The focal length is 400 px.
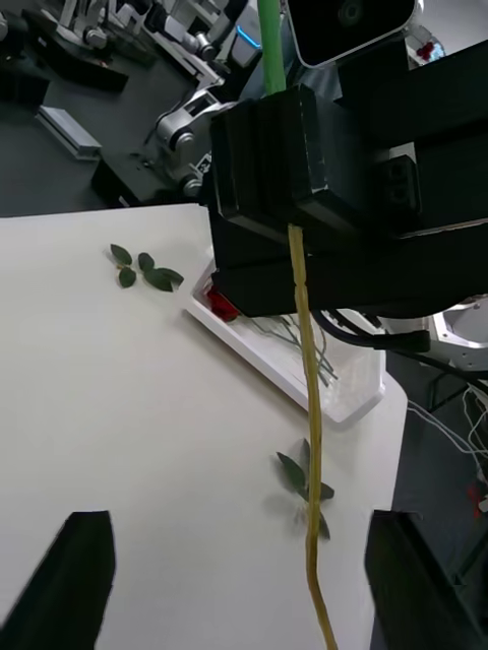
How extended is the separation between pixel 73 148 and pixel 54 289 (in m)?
2.266

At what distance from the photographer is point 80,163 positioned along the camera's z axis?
2417mm

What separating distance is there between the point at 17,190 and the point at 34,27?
206.1cm

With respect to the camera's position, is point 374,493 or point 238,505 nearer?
point 238,505

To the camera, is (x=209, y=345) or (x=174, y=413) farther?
(x=209, y=345)

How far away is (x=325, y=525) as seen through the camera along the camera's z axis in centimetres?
54.0

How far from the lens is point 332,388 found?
774 millimetres

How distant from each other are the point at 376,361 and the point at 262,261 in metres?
0.660

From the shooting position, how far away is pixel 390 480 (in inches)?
27.73

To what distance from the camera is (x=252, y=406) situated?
2.032 ft

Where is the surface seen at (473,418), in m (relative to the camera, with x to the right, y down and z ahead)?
(1.938, 0.786, 3.314)

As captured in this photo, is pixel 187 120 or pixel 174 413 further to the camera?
pixel 187 120

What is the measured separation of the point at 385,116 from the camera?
0.117 m

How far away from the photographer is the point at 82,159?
245.4 centimetres

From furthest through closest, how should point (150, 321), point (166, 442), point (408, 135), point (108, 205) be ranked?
1. point (108, 205)
2. point (150, 321)
3. point (166, 442)
4. point (408, 135)

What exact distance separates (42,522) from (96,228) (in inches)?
19.43

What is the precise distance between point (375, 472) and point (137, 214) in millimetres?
668

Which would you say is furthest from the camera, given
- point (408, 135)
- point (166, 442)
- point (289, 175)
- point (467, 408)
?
point (467, 408)

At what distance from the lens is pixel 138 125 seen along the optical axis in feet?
11.175

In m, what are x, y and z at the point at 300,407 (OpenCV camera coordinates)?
(0.101, 0.143, 0.690)

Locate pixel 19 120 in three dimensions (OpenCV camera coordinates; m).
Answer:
(-1.305, -1.209, 2.317)

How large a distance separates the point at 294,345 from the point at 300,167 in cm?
72.7

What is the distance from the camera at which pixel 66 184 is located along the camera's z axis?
218.5 cm
